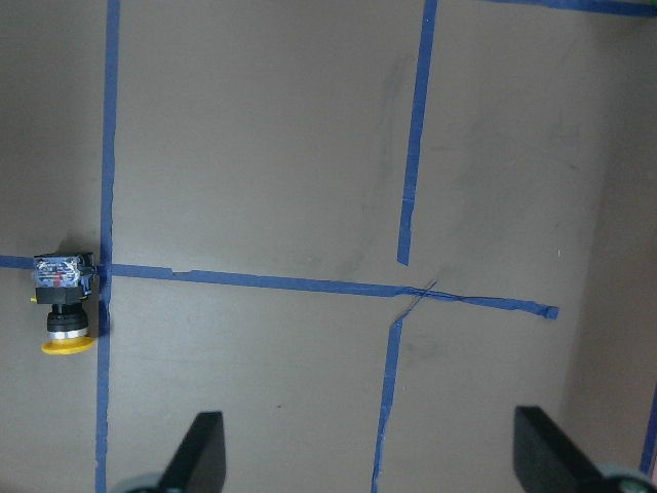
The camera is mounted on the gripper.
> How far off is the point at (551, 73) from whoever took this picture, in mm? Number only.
373
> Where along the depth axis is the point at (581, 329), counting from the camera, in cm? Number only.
40.5
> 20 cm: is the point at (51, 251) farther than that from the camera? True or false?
True.
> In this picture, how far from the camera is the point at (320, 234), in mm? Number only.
390
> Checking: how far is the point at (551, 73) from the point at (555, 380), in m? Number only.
0.255
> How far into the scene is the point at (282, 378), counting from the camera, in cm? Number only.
40.7
